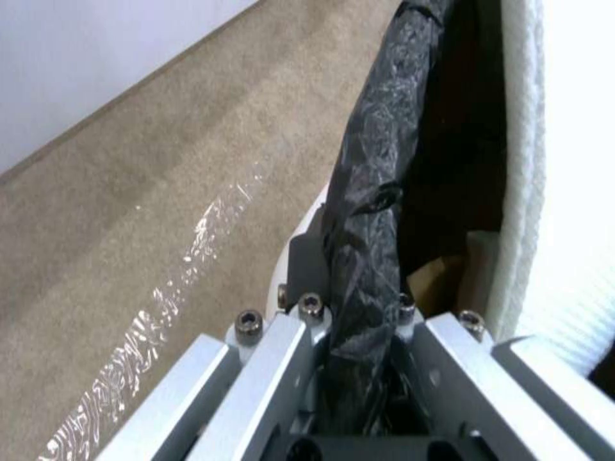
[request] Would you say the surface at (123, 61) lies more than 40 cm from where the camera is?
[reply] Yes
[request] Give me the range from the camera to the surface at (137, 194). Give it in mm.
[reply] Its depth is about 481 mm.
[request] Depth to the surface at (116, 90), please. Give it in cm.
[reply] It's about 51.3 cm away.
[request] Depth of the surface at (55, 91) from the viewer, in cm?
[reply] About 42.1 cm.
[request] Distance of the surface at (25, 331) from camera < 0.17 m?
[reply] No
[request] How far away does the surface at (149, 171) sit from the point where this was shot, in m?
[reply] Estimated at 0.503 m.
